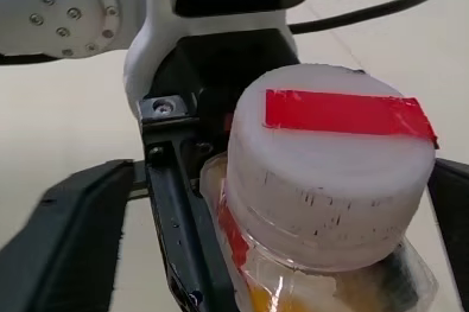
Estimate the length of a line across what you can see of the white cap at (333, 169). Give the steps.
Actual size: about 3.9 cm
Edge pixels: (230, 144), (422, 192)
Apparent size = sqrt((422 - 230)^2 + (192 - 144)^2) = 198 px
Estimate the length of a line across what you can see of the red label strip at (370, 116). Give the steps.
Actual size: about 3.4 cm
Edge pixels: (266, 105), (429, 123)
Apparent size = sqrt((429 - 266)^2 + (123 - 105)^2) = 164 px
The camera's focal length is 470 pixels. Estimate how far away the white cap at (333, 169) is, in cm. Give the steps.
Distance = focal length * actual size / apparent size = 470 * 3.9 / 198 = 9.3 cm
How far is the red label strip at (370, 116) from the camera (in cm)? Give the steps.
Distance = focal length * actual size / apparent size = 470 * 3.4 / 164 = 9.7 cm
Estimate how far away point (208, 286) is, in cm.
10.1
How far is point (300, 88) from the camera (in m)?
0.101
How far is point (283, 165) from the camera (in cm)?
8.7
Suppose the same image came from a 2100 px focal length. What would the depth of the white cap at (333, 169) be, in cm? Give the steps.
Distance = focal length * actual size / apparent size = 2100 * 3.9 / 198 = 41.4 cm
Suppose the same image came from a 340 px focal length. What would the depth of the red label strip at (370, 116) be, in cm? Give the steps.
Distance = focal length * actual size / apparent size = 340 * 3.4 / 164 = 7.0 cm
